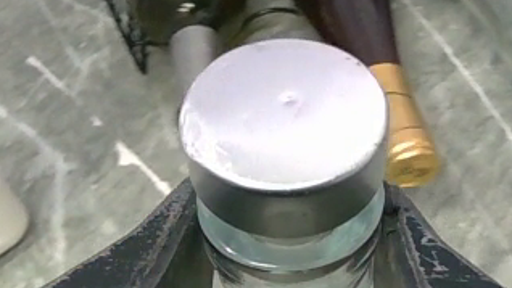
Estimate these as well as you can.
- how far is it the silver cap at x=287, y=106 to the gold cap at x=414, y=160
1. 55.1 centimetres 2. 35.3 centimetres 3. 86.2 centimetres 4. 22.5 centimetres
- 4
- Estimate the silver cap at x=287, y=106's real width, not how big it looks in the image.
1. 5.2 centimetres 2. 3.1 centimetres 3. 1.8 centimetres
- 2
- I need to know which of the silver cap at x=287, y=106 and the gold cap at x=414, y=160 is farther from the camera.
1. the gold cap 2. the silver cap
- 1
